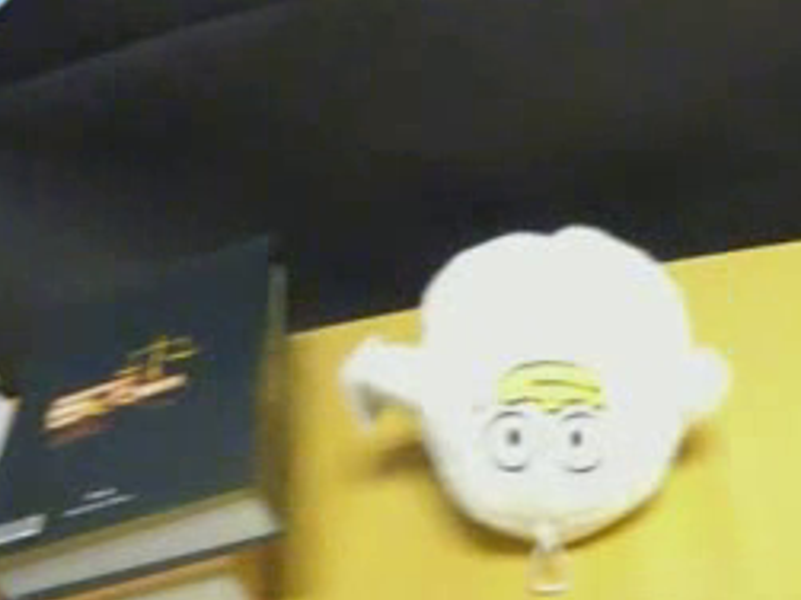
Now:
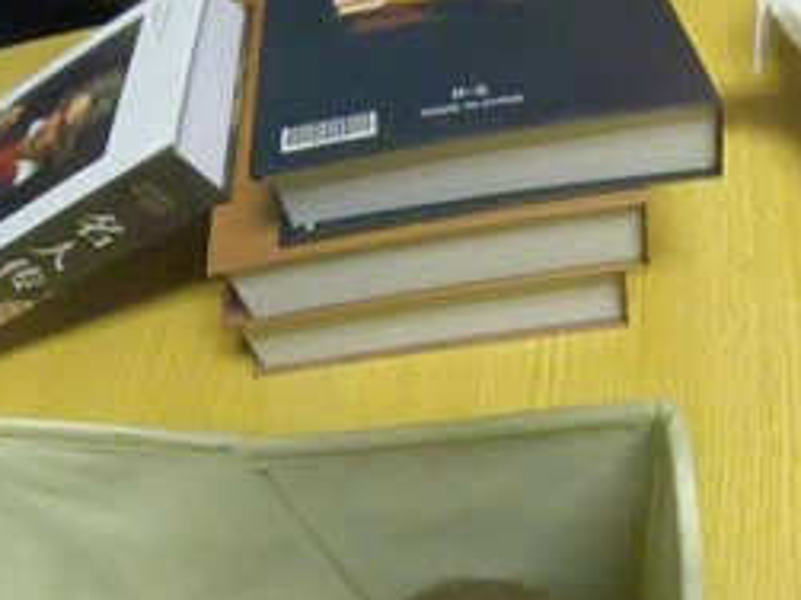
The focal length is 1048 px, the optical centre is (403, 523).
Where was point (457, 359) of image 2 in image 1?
out of view
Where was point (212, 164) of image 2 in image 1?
out of view
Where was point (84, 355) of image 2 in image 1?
out of view
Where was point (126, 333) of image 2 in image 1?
out of view
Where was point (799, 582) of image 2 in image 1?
out of view
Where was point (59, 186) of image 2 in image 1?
out of view
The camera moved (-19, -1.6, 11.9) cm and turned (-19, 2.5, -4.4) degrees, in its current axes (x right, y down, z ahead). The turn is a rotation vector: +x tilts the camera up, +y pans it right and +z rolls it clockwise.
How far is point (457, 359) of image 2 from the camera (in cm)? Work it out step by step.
Match in image 1: out of view, so can't triangulate
Depth ≈ 44.2 cm
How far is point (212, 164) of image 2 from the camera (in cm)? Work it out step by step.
Match in image 1: out of view, so can't triangulate
Depth ≈ 39.6 cm
